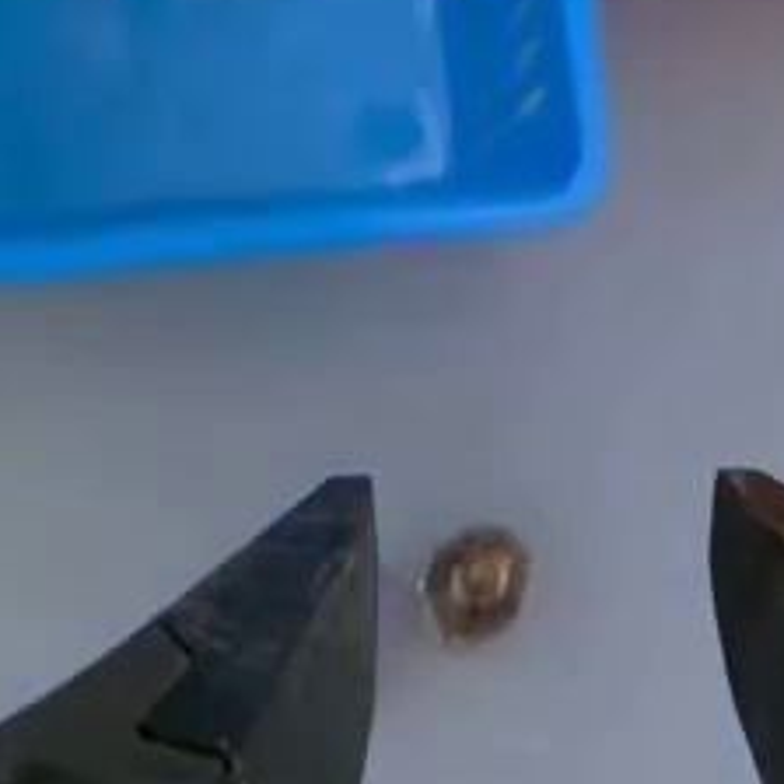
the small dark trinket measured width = 2.1cm
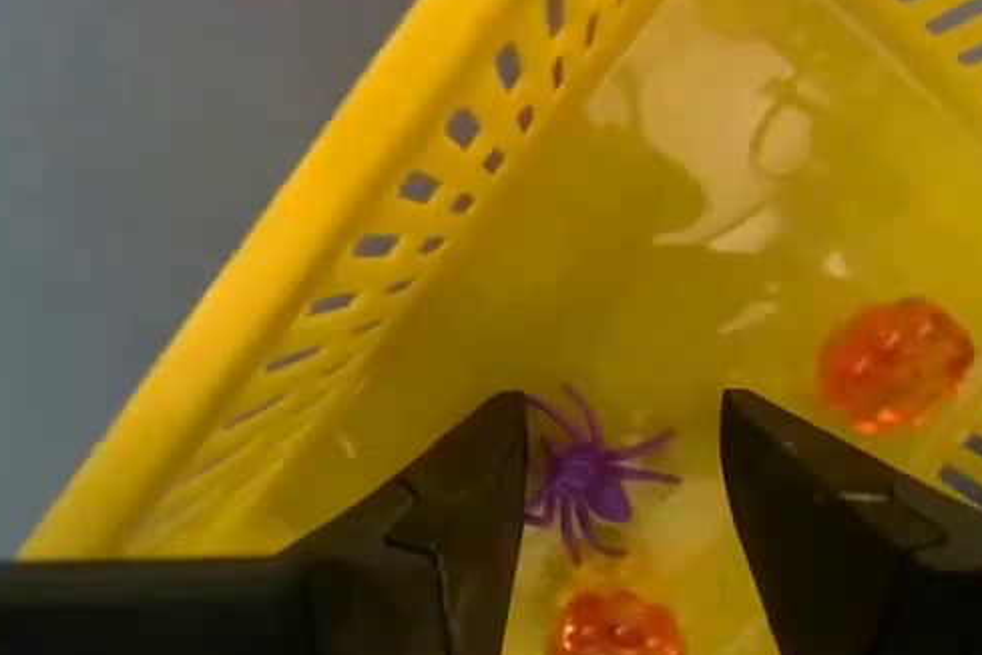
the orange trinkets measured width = 2.3cm
